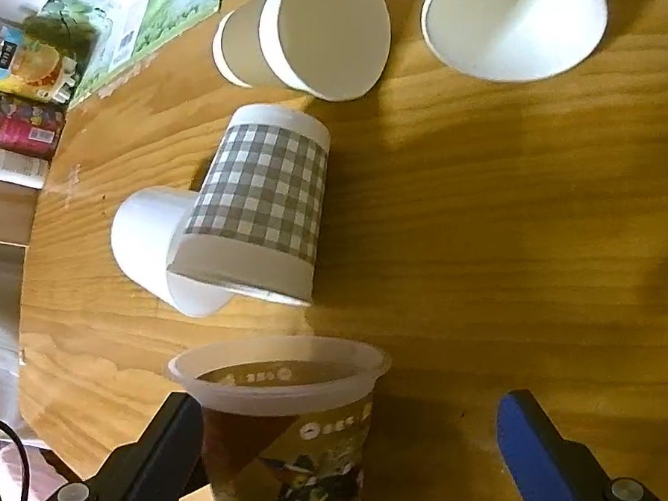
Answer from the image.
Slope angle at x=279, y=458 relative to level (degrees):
44
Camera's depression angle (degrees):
52
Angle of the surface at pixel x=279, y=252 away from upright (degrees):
18
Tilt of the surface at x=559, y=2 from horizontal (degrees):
80
